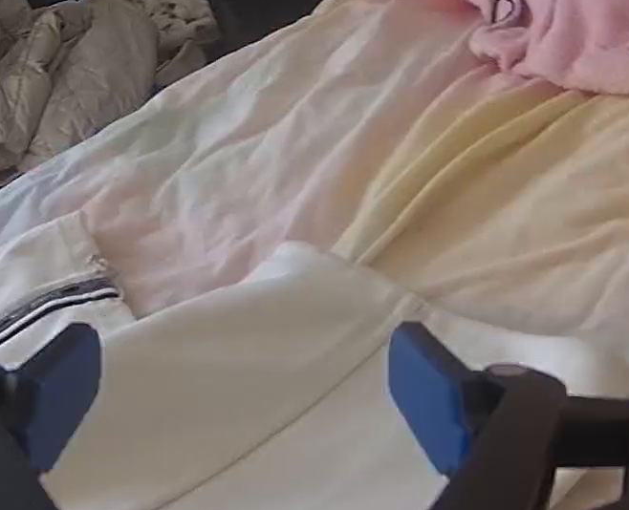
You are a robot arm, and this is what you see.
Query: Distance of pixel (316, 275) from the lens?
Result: Somewhere near 381 mm.
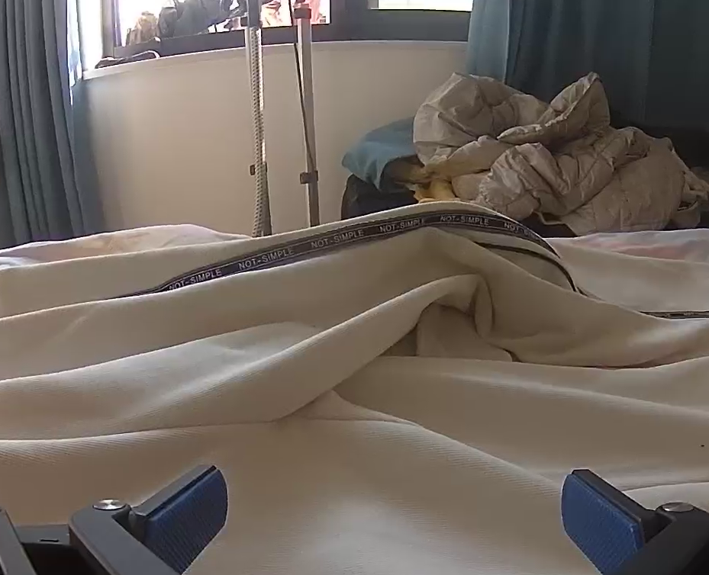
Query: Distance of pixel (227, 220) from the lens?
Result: Somewhere near 1754 mm.
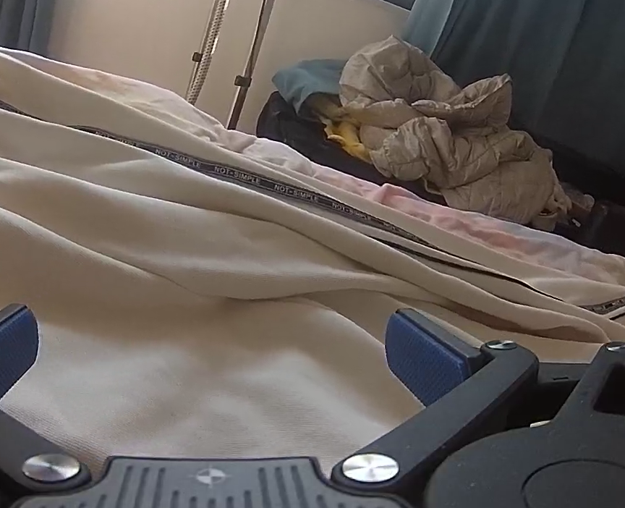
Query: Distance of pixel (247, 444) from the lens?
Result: Somewhere near 269 mm.
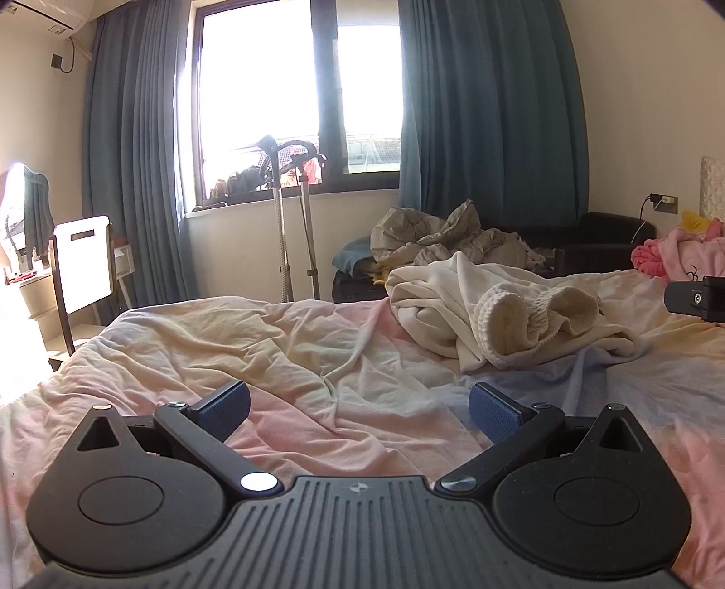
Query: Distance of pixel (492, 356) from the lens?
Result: Somewhere near 369 mm.
